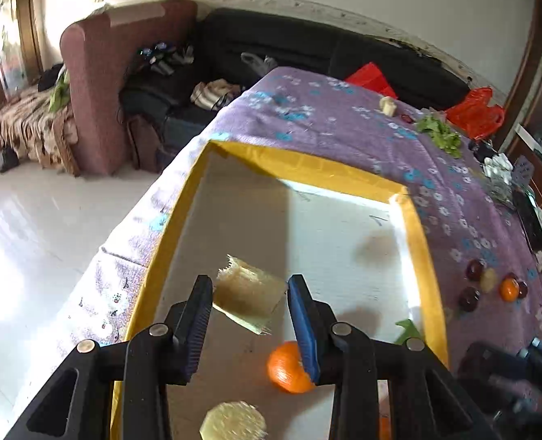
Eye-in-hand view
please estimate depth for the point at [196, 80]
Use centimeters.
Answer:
111.7 centimeters
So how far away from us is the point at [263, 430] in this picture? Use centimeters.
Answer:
10.8 centimeters
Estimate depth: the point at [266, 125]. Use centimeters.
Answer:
35.3 centimeters
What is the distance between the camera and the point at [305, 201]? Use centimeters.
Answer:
26.7 centimeters
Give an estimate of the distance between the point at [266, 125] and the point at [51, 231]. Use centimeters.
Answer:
129.7 centimeters
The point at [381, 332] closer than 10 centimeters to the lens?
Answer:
no
